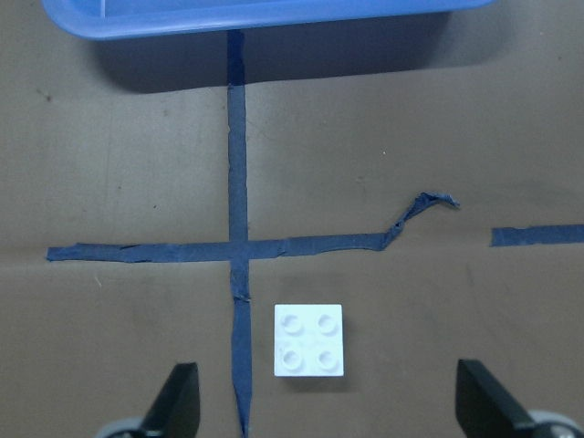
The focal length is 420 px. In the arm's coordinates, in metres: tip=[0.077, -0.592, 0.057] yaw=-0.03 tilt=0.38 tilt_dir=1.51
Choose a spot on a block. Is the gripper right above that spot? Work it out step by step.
Block: at (307, 328)
Spot straight below the gripper: (319, 365)
Gap right in the picture ~ -0.005 m
Gap up in the picture ~ 0.017 m
Picture right, in the arm's axes = (cos(yaw), sin(yaw)) = (cos(-0.03), sin(-0.03)) = (1.000, -0.030)
Picture up, in the arm's axes = (-sin(yaw), cos(yaw)) = (0.030, 1.000)
Move = gap right * picture right + gap up * picture up = -0.005 * (1.000, -0.030) + 0.017 * (0.030, 1.000) = (-0.004, 0.017) m
Target = tip + move = (0.077, -0.592) + (-0.004, 0.017) = (0.073, -0.575) m
Length of the move = sqrt((-0.004)**2 + 0.017**2) = 0.017 m
Lined up (within 0.02 m)? 0.017 < 0.02, so yes
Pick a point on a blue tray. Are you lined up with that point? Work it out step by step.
Blue tray: at (89, 18)
Spot straight below the gripper: (319, 365)
Gap right in the picture ~ -0.114 m
Gap up in the picture ~ 0.175 m
Picture right, in the arm's axes = (cos(yaw), sin(yaw)) = (cos(-0.03), sin(-0.03)) = (1.000, -0.030)
Picture up, in the arm's axes = (-sin(yaw), cos(yaw)) = (0.030, 1.000)
Move = gap right * picture right + gap up * picture up = -0.114 * (1.000, -0.030) + 0.175 * (0.030, 1.000) = (-0.109, 0.178) m
Target = tip + move = (0.077, -0.592) + (-0.109, 0.178) = (-0.032, -0.414) m
Length of the move = sqrt((-0.109)**2 + 0.178**2) = 0.209 m
Lined up (within 0.02 m)? 0.209 >= 0.02, so no
